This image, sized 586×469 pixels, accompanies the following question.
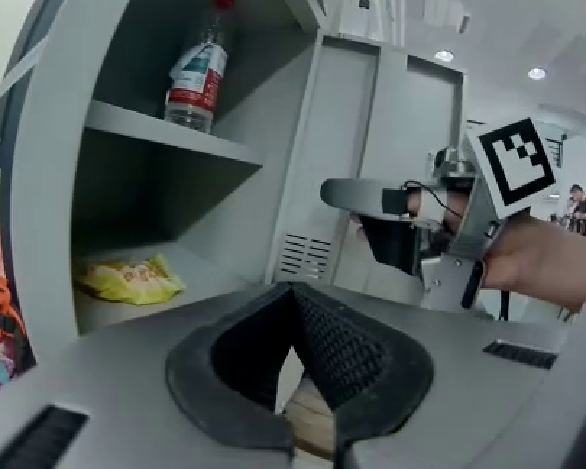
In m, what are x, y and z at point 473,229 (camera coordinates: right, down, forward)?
(0.120, 0.002, 0.125)

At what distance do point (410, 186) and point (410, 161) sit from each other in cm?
18.5

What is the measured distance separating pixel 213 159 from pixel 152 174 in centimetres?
20.6

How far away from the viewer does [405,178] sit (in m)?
0.302

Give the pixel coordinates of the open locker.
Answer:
(62, 161)

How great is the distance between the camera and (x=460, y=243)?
0.431 ft

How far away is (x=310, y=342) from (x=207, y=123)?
0.255 meters

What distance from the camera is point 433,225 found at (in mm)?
151

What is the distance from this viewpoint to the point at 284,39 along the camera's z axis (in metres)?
0.279

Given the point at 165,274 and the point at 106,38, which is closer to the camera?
the point at 106,38

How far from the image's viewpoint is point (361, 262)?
1.042 feet

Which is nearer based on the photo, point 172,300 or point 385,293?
point 172,300

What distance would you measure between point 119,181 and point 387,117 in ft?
1.851

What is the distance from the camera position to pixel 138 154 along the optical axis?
0.431 m

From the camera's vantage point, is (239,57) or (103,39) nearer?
(103,39)

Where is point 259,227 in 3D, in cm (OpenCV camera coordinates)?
(-5.4, -1.0, 35.3)

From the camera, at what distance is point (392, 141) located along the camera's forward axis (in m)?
0.273

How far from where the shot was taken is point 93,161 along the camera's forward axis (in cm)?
34.5
